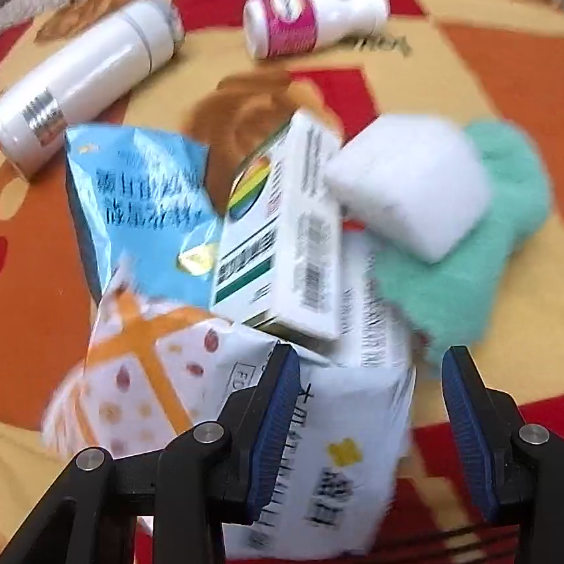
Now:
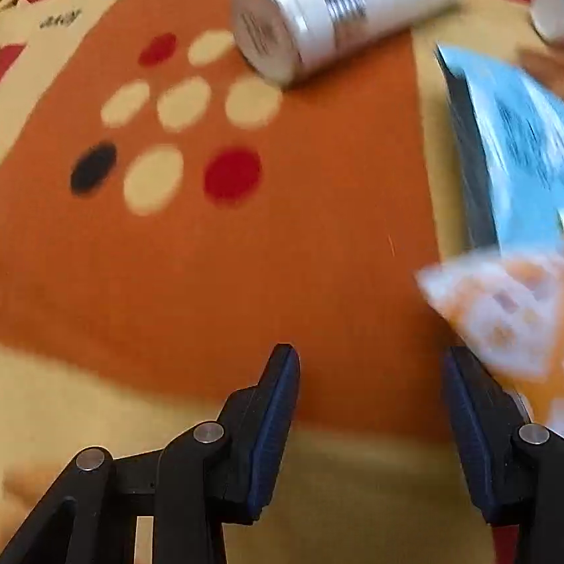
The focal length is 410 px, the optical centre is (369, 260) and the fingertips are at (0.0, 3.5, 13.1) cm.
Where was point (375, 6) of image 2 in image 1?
[71, 101]
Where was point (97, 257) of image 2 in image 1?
out of view
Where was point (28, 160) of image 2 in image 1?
out of view
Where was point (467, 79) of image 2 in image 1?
[71, 162]
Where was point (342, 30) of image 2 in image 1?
[45, 133]
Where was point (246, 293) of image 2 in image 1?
out of view
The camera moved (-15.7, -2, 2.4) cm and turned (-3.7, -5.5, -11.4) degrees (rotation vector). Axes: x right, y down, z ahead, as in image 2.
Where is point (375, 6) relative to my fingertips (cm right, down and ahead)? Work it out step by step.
Match in image 1: (71, 101)
Lens distortion: too large to triangulate
Depth ≈ 18.9 cm
Right of the camera ≈ 0.3 cm
Down from the camera ≈ -13.6 cm
Offset = (right, down, depth) - fingertips = (0.3, -13.6, 18.9) - (0.0, 3.5, 13.1) = (0.3, -17.1, 5.8) cm
Between the fingers? no
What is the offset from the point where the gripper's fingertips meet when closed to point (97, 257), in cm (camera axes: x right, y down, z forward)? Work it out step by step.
Match in image 1: out of view, so can't triangulate
Depth ≈ 15.3 cm
Right of the camera ≈ -12.1 cm
Down from the camera ≈ -0.1 cm
Offset = (right, down, depth) - fingertips = (-12.1, -0.1, 15.3) - (0.0, 3.5, 13.1) = (-12.1, -3.6, 2.2) cm
Between the fingers? no
